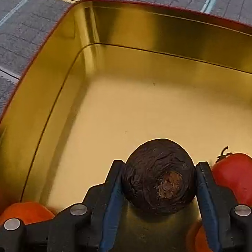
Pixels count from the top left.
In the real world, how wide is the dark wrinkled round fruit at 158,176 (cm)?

3.6 cm

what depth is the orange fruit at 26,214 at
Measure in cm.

9.0 cm

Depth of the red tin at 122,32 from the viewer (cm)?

16.2 cm

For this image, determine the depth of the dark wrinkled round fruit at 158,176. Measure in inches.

4.0 in

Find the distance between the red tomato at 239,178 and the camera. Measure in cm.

11.0 cm

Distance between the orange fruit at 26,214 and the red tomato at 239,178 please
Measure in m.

0.112 m

